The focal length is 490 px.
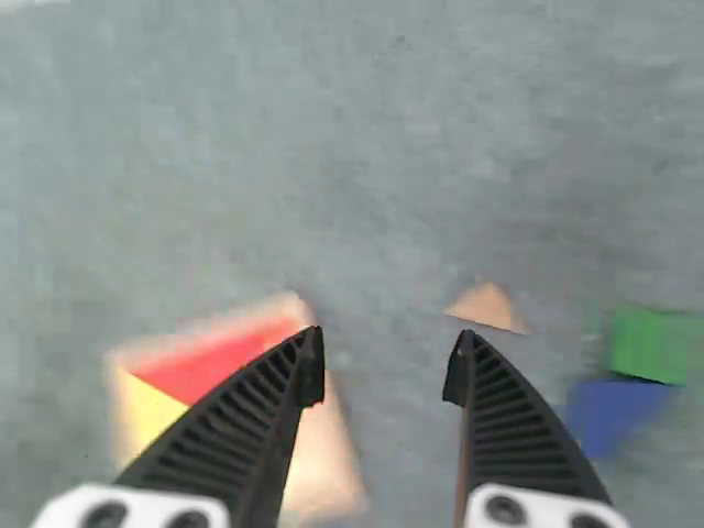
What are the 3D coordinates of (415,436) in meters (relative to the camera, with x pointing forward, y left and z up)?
(0.270, -0.028, -0.093)

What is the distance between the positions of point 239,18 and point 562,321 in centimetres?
28.9

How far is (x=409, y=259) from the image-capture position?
0.961 ft

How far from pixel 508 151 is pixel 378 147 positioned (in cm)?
7.9

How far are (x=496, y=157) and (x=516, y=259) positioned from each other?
64 mm

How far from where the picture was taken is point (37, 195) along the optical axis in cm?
32.8

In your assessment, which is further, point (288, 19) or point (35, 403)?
point (288, 19)

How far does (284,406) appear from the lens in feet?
0.329

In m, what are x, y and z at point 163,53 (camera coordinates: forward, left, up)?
(0.342, 0.137, 0.145)

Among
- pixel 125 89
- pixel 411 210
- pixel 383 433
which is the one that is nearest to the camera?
pixel 383 433

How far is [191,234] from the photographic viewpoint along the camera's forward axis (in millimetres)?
310

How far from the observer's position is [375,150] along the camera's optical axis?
0.312 m

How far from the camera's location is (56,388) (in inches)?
11.51

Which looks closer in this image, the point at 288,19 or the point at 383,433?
the point at 383,433

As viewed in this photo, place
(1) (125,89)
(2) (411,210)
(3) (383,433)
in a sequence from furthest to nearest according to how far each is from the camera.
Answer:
(1) (125,89), (2) (411,210), (3) (383,433)

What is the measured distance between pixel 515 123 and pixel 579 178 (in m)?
0.051

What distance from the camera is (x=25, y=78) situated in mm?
348

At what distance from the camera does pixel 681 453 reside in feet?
0.848

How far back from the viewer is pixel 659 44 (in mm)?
310

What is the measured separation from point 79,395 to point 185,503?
26.2 cm

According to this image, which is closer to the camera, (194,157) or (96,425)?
(96,425)

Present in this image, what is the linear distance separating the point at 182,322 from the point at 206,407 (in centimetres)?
21.5

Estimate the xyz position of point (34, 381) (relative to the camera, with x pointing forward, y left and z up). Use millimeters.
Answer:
(295, 195, -69)
